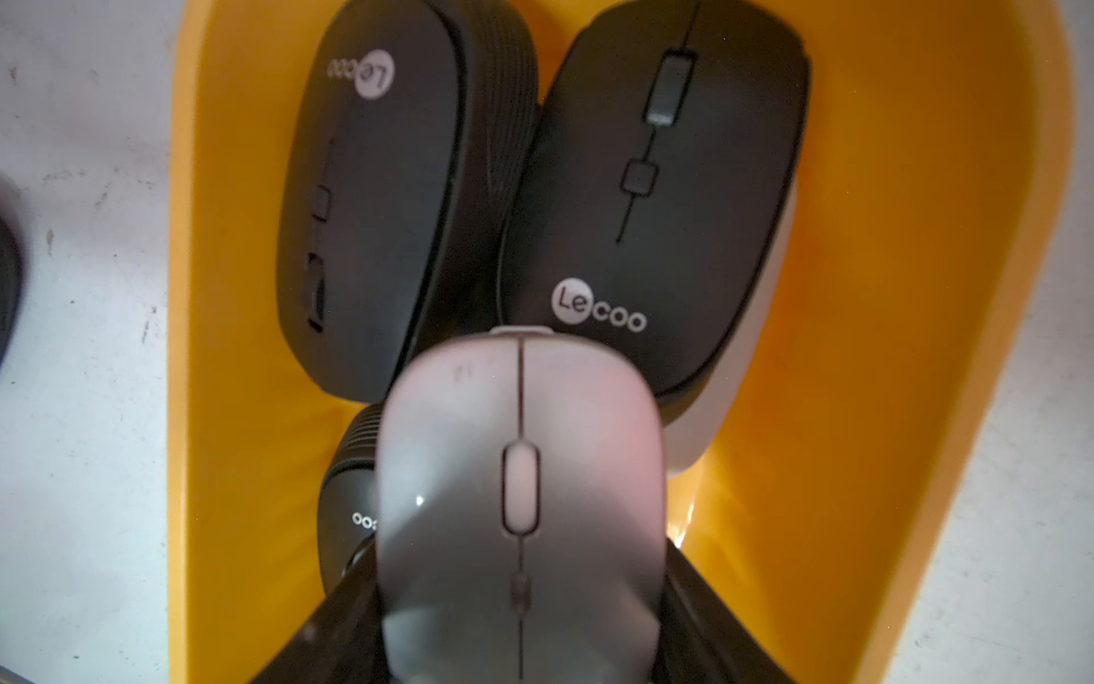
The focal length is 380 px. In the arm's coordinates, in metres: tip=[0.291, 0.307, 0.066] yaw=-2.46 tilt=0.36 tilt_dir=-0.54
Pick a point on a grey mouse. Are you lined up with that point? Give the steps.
Grey mouse: pixel (521, 474)
Spot straight below the gripper: (533, 560)
Error right in the picture ≈ -0.001 m
Error up in the picture ≈ 0.025 m
Picture right, in the arm's axes = (cos(yaw), sin(yaw)) = (cos(-2.46), sin(-2.46)) = (-0.777, -0.630)
Picture up, in the arm's axes = (-sin(yaw), cos(yaw)) = (0.630, -0.777)
Move = error right * picture right + error up * picture up = -0.001 * (-0.777, -0.630) + 0.025 * (0.630, -0.777) = (0.017, -0.019) m
Target = tip + move = (0.291, 0.307) + (0.017, -0.019) = (0.308, 0.288) m
Distance to move = sqrt(0.017^2 + (-0.019)^2) = 0.025 m
Lined up (within 0.02 m)? 0.025 >= 0.02, so no
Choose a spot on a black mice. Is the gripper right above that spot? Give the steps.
Black mice: pixel (379, 206)
Spot straight below the gripper: (533, 560)
Error right in the picture ≈ -0.033 m
Error up in the picture ≈ 0.078 m
Picture right, in the arm's axes = (cos(yaw), sin(yaw)) = (cos(-2.46), sin(-2.46)) = (-0.777, -0.630)
Picture up, in the arm's axes = (-sin(yaw), cos(yaw)) = (0.630, -0.777)
Move = error right * picture right + error up * picture up = -0.033 * (-0.777, -0.630) + 0.078 * (0.630, -0.777) = (0.075, -0.040) m
Target = tip + move = (0.291, 0.307) + (0.075, -0.040) = (0.366, 0.267) m
Distance to move = sqrt(0.075^2 + (-0.040)^2) = 0.085 m
Lined up (within 0.02 m)? 0.085 >= 0.02, so no
